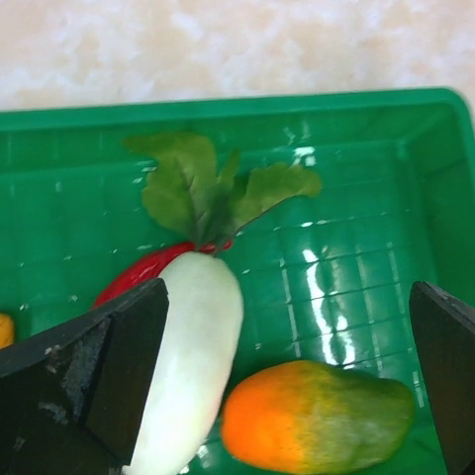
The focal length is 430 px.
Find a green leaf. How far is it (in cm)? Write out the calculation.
Location: (279, 182)
Edges: (261, 168), (277, 204)
Size in the image = √((277 − 261)² + (204 − 168)²) = 39 px
Physical size ≈ 2.8 cm
Distance from the camera = focal length × physical size ÷ size in the image = 430 × 2.8 ÷ 39 = 30.9 cm
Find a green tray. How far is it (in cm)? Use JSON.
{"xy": [5, 225], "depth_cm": 25.8}
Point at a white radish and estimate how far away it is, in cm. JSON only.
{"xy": [203, 324], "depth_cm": 22.8}
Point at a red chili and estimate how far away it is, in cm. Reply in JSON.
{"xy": [147, 266], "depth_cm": 25.6}
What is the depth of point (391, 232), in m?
0.324
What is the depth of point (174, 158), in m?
0.266
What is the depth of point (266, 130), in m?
0.271
